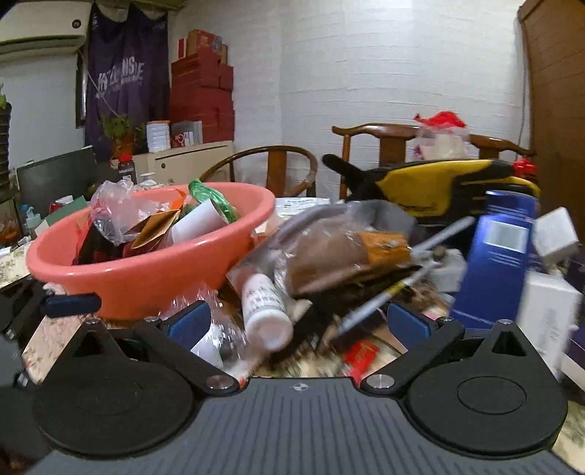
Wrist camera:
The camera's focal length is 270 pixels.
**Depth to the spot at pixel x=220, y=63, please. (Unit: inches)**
56.2 inches

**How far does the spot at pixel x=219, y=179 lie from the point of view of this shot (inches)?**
60.3 inches

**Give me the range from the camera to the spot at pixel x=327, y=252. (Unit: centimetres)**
24.0 centimetres

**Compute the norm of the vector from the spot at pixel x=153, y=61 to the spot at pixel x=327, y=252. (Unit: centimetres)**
204.3 centimetres

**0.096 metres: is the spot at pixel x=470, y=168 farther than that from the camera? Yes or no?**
yes

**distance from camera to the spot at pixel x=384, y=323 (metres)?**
0.249 metres

